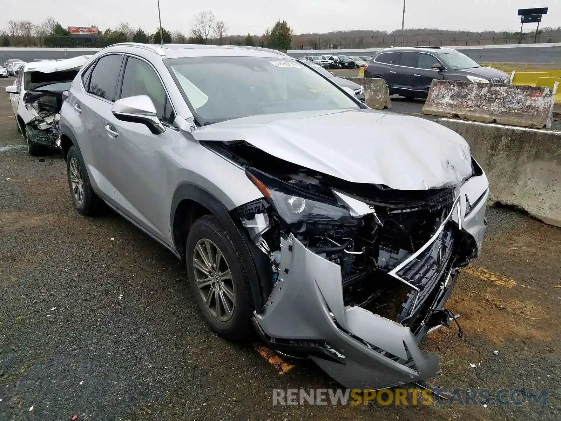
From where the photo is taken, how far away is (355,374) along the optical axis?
2057mm

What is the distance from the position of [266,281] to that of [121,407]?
41.2 inches

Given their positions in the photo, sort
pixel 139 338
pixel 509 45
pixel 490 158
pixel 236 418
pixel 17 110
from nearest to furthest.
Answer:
pixel 236 418 → pixel 139 338 → pixel 490 158 → pixel 17 110 → pixel 509 45

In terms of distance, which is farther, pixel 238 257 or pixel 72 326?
pixel 72 326

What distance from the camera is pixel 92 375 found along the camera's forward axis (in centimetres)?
247

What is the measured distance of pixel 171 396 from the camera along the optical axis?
91.1 inches

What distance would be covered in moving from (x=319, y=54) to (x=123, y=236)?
2155 inches

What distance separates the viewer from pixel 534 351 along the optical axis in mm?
2691

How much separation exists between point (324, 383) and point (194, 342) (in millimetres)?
905

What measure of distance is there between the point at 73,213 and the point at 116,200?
1650 millimetres

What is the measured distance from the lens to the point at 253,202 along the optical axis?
2.20 meters

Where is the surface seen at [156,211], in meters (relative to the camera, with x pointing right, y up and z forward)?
(-0.93, -0.01, 3.12)

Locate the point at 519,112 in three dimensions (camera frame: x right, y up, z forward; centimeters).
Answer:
(464, 190, 803)

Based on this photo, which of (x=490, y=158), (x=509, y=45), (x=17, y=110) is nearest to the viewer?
(x=490, y=158)

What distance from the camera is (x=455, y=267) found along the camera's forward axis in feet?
9.04

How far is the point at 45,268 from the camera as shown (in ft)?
12.3

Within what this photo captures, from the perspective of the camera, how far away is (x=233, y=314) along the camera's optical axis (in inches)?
98.3

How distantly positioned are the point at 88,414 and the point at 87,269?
1.77m

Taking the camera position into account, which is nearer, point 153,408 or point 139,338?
point 153,408

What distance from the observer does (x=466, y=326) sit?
116 inches

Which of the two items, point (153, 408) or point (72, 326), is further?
point (72, 326)

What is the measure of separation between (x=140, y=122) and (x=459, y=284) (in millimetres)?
2810

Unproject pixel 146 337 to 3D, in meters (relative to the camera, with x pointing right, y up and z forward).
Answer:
(-0.91, -0.86, 2.81)
